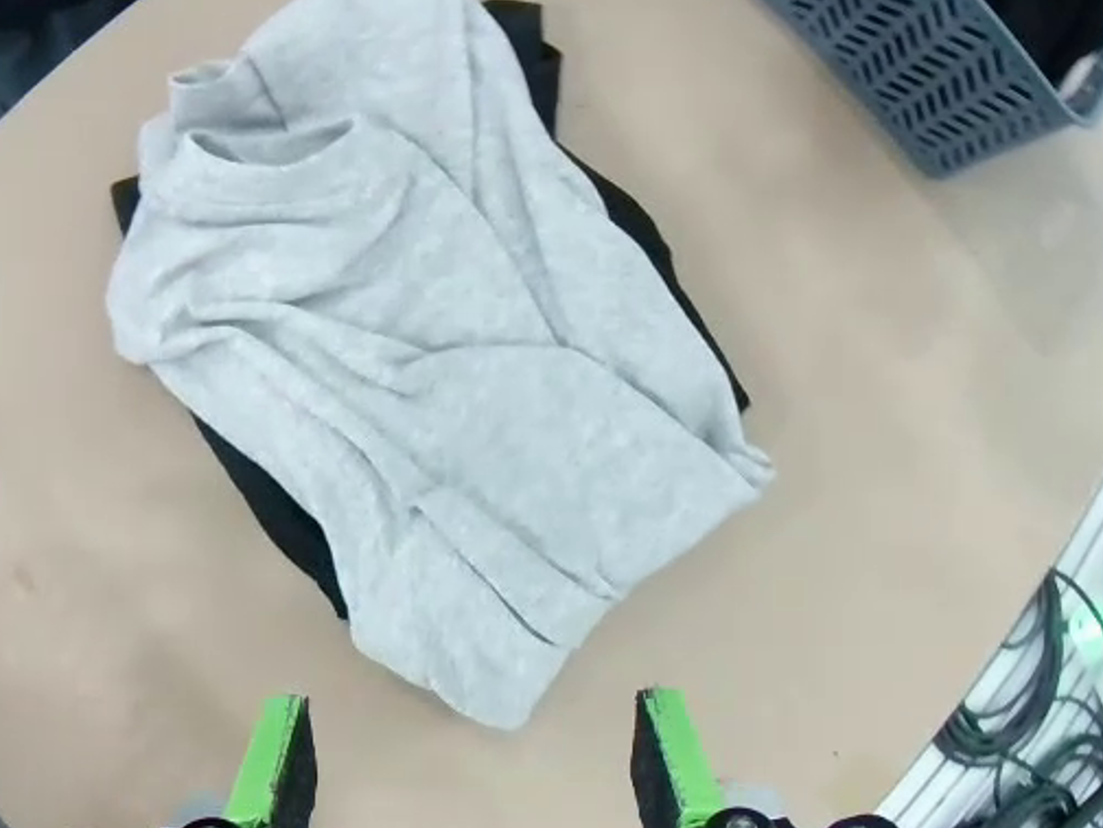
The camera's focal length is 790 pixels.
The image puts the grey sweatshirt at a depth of 30.5 centimeters.
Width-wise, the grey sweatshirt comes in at 17.6 centimeters.
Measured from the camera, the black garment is 31.8 centimeters away.
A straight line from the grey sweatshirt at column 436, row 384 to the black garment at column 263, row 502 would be 8.6 centimeters long.
